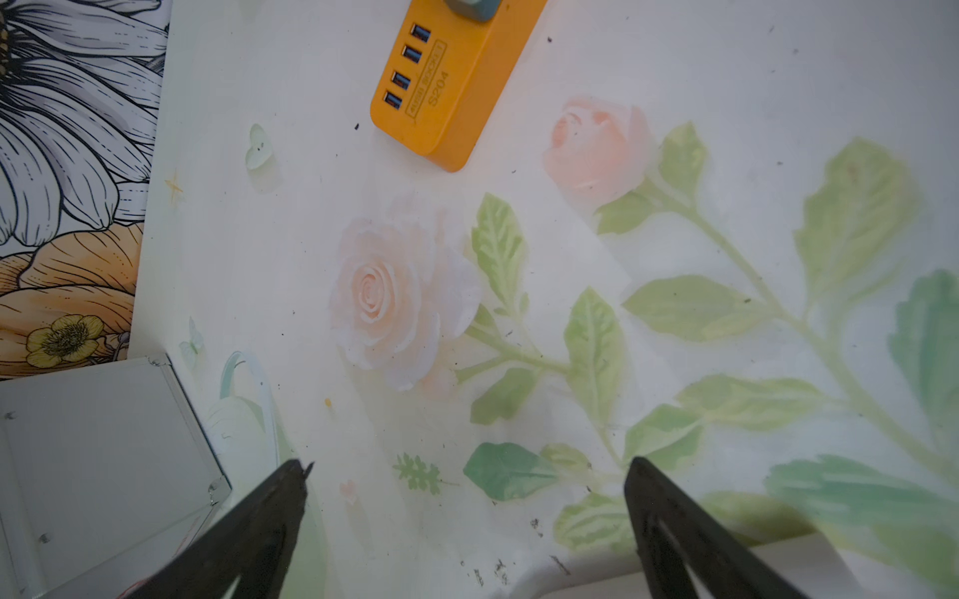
Query: How far does the arm still need to advance before the fingertips are even with the power strip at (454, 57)? Give it in centimeters. No need to be exact.
Result: 12 cm
Query: What two moves in the plane normal to the approach direction would put the TCP in line with the power strip? Give it in centimeters. No need to be exact.
Result: left 1 cm, up 11 cm
